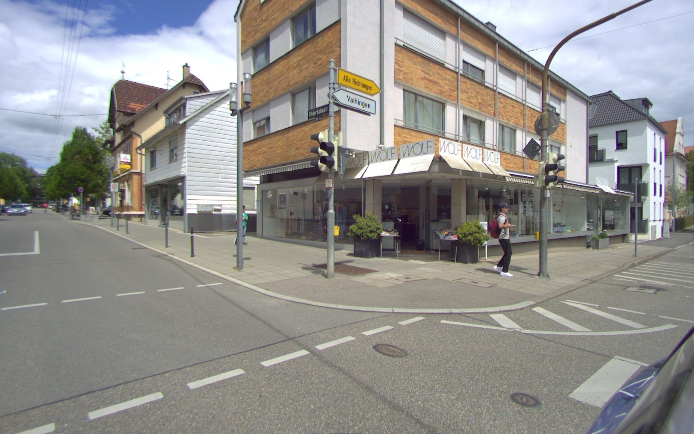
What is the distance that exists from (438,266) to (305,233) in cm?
910

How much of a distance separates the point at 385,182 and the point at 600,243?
13433 millimetres

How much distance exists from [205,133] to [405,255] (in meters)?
14.5

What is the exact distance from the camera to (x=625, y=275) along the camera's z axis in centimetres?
988

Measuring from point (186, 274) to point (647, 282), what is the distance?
436 inches

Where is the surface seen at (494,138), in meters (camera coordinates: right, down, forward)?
(7.37, -3.47, 17.35)

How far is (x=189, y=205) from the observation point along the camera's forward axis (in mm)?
19924

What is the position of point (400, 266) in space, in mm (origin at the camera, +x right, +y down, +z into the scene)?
(1520, 1355, 9370)

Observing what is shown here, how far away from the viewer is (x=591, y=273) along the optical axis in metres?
9.88

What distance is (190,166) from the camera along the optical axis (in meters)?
19.9

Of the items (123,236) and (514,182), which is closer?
(514,182)

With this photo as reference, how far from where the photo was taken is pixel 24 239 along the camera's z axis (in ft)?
49.9

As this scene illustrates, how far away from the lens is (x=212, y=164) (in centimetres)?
2075

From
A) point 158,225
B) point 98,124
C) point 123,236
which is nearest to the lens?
point 123,236

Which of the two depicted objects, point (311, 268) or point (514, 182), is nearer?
point (311, 268)

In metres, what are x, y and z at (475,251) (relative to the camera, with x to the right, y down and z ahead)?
(4.03, 1.11, 10.84)

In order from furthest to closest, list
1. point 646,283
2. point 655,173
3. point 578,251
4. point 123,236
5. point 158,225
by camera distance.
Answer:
1. point 655,173
2. point 158,225
3. point 123,236
4. point 578,251
5. point 646,283

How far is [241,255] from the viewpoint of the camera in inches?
442

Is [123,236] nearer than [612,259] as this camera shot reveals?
No

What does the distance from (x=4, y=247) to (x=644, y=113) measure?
4138cm

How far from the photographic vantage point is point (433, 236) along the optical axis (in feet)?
43.1

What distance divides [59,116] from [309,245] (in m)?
25.5

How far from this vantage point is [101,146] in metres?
43.2
